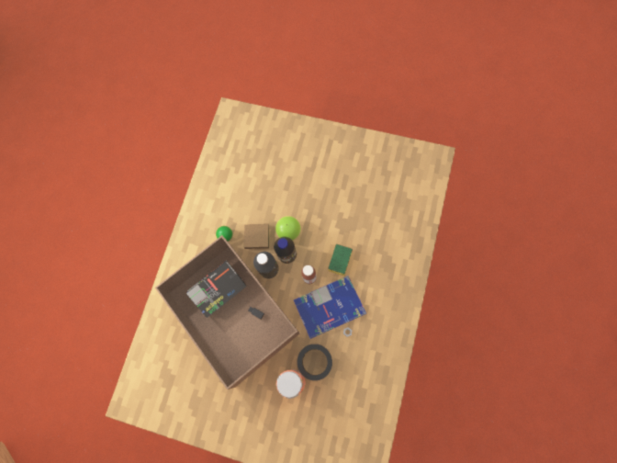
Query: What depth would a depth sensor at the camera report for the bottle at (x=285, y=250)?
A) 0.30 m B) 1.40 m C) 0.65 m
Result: B) 1.40 m
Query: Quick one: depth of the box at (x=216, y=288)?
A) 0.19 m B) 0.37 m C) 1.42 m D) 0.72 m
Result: C) 1.42 m
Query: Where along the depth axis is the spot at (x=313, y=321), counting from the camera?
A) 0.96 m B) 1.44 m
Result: B) 1.44 m
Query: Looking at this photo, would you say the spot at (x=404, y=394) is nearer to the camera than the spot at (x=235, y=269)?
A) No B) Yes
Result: A) No
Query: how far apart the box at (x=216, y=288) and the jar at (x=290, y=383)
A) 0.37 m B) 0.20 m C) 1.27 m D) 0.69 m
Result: A) 0.37 m
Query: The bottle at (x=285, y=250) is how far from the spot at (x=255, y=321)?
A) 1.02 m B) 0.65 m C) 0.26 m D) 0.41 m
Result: C) 0.26 m
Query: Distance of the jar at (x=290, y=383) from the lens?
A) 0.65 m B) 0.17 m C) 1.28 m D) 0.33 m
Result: C) 1.28 m
